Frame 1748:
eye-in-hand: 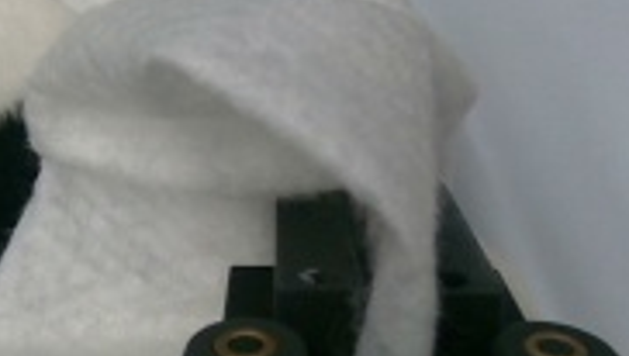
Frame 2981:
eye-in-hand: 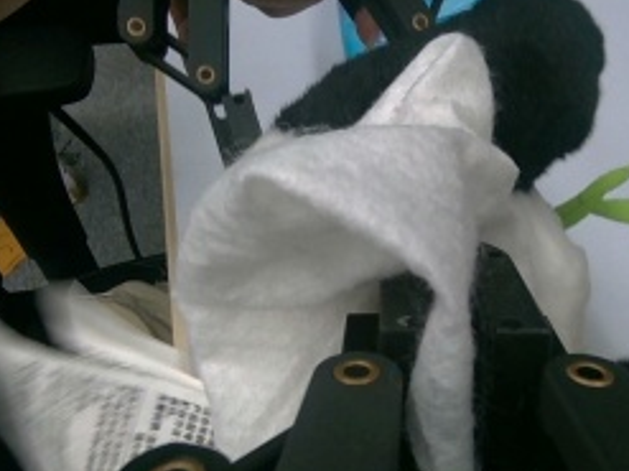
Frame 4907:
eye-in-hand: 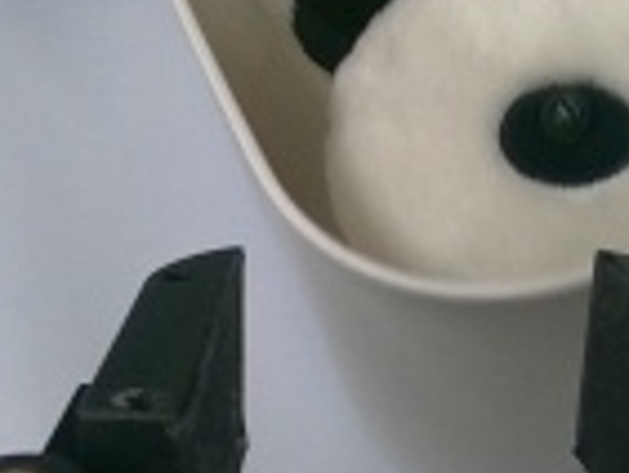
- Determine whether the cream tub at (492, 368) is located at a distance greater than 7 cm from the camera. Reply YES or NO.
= YES
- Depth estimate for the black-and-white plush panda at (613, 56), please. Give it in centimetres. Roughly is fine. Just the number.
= 19
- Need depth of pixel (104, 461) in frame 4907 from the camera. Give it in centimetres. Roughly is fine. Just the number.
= 7
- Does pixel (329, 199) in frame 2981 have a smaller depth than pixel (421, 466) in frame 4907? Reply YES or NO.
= YES
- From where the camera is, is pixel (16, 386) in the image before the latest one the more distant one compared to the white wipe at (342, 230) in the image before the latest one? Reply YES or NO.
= YES
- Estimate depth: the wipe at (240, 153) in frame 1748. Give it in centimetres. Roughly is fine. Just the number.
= 9
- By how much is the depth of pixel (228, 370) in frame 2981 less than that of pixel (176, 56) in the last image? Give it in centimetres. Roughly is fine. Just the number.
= 24
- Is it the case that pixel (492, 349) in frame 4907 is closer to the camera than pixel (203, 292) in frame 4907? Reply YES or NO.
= NO
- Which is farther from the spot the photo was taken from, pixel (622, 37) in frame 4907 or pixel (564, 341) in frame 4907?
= pixel (622, 37) in frame 4907
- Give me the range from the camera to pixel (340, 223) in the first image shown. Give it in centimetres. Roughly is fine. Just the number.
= 9
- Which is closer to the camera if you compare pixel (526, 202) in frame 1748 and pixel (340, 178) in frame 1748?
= pixel (340, 178) in frame 1748
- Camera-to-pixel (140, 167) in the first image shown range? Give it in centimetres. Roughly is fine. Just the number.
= 9
